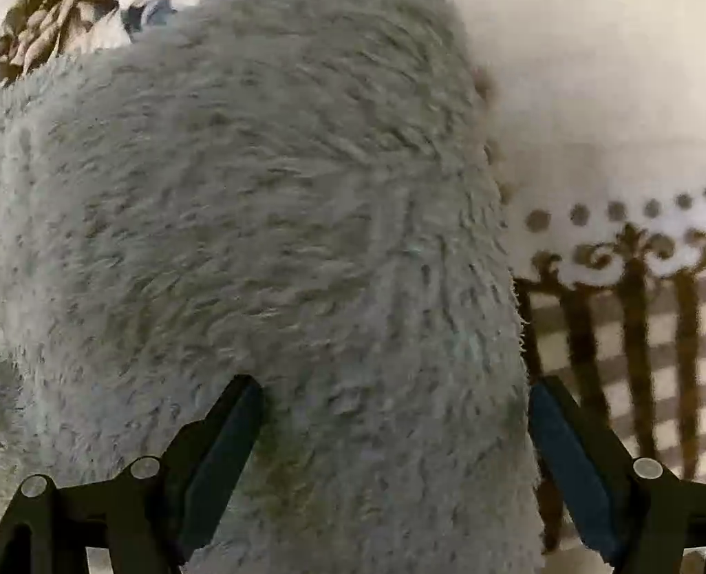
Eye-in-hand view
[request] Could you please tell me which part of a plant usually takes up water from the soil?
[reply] The roots
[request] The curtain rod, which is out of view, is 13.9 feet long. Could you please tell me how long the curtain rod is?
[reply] 13.9 feet
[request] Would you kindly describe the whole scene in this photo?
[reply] A piece of fluffy grey fabric fills much of the view, with the two dark jaws of a gripper reaching in from the lower corners. To the right is a pale cloth printed with brown dots, scrolls and a checked pattern. Some patterned material in brown, white and blue shows at the top left.
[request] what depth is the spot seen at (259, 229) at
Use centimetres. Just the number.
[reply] 11.1
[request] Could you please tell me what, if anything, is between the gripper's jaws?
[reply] Fluffy grey fabric
